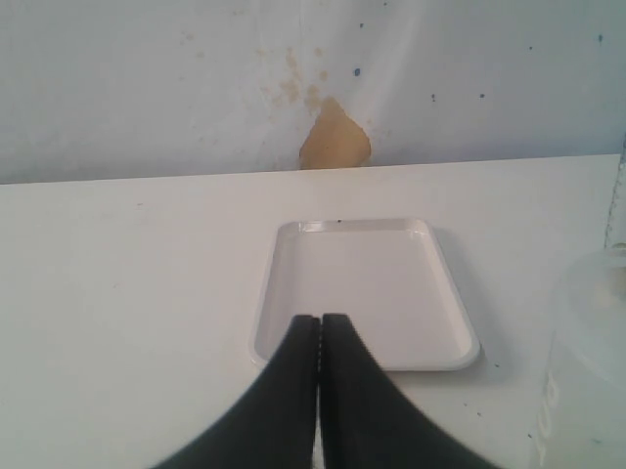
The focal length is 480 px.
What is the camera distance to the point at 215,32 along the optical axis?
65.0cm

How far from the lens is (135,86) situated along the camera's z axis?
0.684m

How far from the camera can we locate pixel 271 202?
628 millimetres

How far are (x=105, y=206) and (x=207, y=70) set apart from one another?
232 millimetres

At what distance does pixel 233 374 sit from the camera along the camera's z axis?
369 millimetres

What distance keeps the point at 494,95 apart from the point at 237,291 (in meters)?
0.470

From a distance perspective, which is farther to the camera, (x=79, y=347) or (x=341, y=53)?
(x=341, y=53)

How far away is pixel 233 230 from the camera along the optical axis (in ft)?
1.863

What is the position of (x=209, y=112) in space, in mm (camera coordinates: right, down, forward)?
(-148, -146, 705)

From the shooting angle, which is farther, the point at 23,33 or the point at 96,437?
the point at 23,33

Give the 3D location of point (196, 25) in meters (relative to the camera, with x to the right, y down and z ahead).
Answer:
(-0.153, -0.249, 0.645)

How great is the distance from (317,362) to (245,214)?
51.5 cm

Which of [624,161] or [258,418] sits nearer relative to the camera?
[258,418]

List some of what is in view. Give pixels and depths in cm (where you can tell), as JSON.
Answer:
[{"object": "tray", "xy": [367, 278], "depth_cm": 46.8}, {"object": "frosted container", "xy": [587, 362]}]

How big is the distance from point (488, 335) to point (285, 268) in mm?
202

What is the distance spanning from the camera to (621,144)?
2.373 feet

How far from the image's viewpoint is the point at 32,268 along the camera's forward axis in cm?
51.8

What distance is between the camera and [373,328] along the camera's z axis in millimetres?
405
